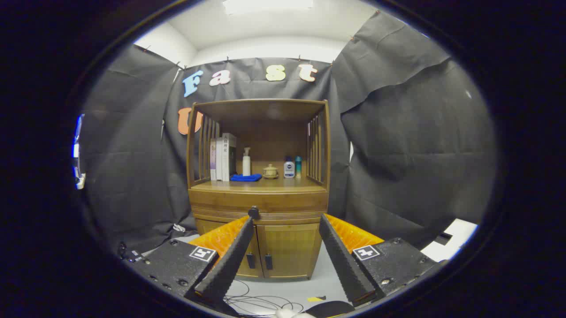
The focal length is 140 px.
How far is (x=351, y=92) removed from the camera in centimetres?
92.3

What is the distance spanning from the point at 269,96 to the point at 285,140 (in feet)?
2.059

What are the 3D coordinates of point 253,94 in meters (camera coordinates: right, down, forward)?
(-0.308, -0.693, 1.136)

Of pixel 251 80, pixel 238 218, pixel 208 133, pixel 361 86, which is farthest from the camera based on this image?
pixel 251 80

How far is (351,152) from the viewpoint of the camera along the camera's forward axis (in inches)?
44.05

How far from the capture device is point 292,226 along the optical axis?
492mm

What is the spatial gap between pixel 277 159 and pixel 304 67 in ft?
3.958

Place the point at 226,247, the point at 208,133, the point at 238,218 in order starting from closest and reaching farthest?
the point at 226,247 < the point at 238,218 < the point at 208,133

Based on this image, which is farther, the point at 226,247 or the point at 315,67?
the point at 315,67

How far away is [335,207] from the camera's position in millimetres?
1108

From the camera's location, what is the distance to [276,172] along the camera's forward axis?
782 mm

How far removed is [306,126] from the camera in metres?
0.845

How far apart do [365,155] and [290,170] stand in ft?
1.738

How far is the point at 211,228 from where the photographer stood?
0.461 meters

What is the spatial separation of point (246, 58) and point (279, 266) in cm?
202.5

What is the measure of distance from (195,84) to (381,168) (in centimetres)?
180.8

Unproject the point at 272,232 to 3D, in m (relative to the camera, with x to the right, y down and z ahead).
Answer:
(-0.058, 0.320, 0.485)

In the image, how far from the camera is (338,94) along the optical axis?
1129mm

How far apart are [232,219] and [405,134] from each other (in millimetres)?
881

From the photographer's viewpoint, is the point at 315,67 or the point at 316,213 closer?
the point at 316,213

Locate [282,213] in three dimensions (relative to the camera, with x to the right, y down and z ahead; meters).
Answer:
(-0.017, 0.219, 0.487)

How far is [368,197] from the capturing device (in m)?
0.793

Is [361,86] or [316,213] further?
[361,86]
